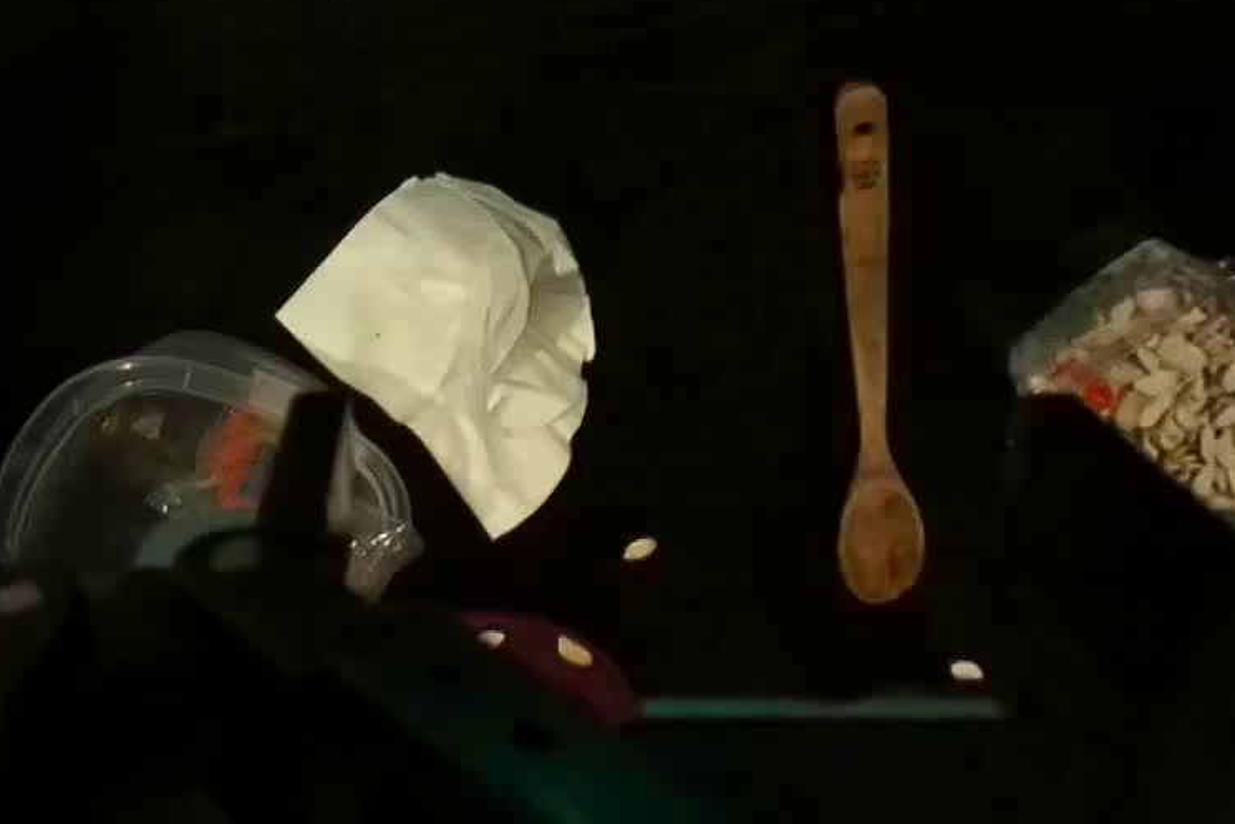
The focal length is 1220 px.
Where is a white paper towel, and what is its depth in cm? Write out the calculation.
Location: (438, 312)
Endpoints: (364, 217), (574, 431)
Size in pixels = sqrt((574 - 364)^2 + (431 - 217)^2) = 300 px
Real size ≈ 14.1 cm
Distance from the camera = focal length * real size / size in pixels = 1220 * 14.1 / 300 = 57.3 cm
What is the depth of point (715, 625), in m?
0.688
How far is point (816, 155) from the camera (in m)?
0.549
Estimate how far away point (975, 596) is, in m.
0.686
